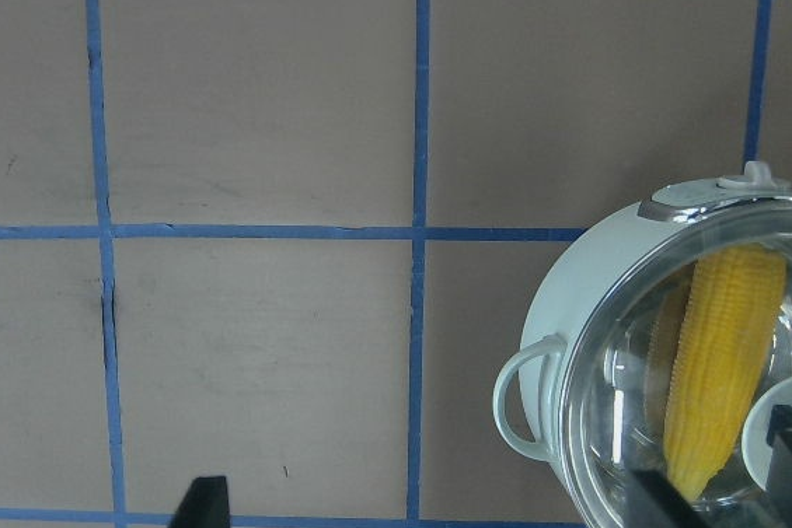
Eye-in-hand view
The left-right offset of the corn at <736, 296> with respect to the end effector is 0.210 m right.
Counting only the direction the gripper points, the corn at <736, 296> is ahead of the jaw tips by 0.236 m.
